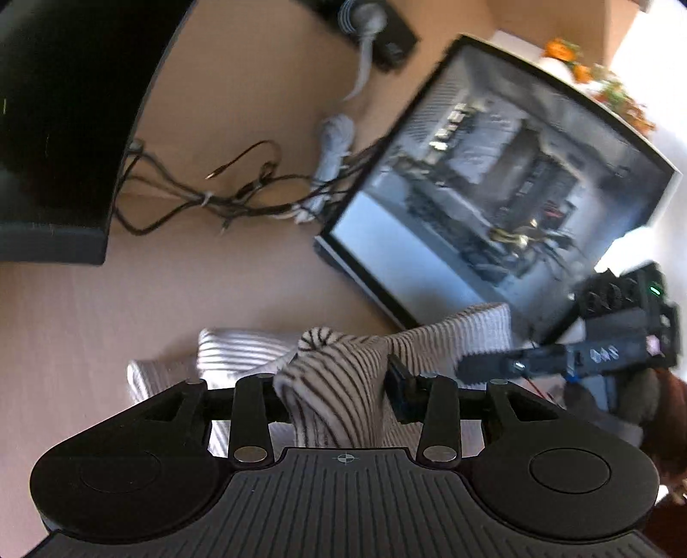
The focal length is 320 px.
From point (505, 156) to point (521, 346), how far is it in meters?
0.234

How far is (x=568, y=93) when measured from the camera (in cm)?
27.1

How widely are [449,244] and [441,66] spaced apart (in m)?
0.266

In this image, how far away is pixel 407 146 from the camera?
0.417 metres

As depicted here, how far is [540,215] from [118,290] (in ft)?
1.422

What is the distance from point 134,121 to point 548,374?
0.245m

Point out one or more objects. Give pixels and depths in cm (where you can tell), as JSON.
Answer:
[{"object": "striped cloth", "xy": [344, 386]}, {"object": "monitor", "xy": [494, 185], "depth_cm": 35.3}]

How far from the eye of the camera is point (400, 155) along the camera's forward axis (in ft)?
1.393

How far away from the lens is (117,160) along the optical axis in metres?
0.101

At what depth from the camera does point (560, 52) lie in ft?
1.087

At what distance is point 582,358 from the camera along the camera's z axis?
0.143 m

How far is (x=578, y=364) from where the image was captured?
14.4 cm

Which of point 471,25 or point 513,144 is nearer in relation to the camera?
point 513,144

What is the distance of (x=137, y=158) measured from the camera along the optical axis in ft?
0.823

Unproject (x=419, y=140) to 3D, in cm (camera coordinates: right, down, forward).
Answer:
(10.3, -19.8, 40.6)

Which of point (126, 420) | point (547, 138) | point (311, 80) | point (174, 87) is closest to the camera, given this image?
point (126, 420)

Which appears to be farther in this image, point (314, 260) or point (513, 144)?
point (314, 260)

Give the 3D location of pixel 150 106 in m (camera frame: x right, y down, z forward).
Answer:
(-0.206, -0.186, 0.253)
